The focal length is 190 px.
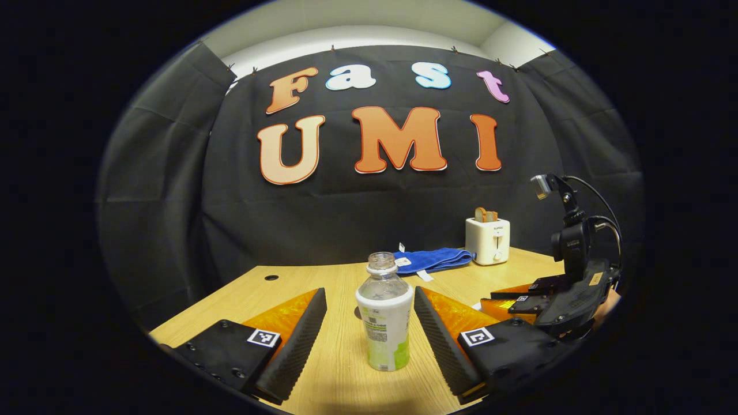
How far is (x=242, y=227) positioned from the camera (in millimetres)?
665

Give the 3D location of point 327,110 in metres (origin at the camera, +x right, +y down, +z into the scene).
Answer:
(-0.166, -0.465, 0.638)

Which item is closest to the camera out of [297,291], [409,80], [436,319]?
[436,319]

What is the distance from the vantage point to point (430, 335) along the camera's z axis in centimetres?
9.5

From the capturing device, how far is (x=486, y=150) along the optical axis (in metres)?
0.640

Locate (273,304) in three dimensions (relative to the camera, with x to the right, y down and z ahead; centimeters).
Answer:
(-24.4, 27.5, 37.5)

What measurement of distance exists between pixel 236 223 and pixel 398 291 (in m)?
0.781

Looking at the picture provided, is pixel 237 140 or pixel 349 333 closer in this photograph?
pixel 349 333

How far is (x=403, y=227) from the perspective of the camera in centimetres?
68.2

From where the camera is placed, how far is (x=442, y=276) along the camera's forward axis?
496mm

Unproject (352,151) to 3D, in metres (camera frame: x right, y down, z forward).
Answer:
(-0.056, -0.243, 0.640)

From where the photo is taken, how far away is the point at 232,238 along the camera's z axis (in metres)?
0.670

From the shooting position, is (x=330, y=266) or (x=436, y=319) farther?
(x=330, y=266)

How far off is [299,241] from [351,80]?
0.831 metres

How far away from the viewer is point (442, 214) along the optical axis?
2.221 feet

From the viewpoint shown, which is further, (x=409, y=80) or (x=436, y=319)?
(x=409, y=80)

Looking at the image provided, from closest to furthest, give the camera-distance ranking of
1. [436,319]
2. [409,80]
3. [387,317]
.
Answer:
1. [436,319]
2. [387,317]
3. [409,80]

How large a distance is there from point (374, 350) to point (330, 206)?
0.553 m

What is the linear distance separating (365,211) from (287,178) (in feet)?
1.093

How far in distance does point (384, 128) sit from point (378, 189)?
0.265 meters

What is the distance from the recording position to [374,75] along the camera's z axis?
2.046 ft

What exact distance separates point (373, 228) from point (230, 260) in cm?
71.9

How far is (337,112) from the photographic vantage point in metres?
0.634
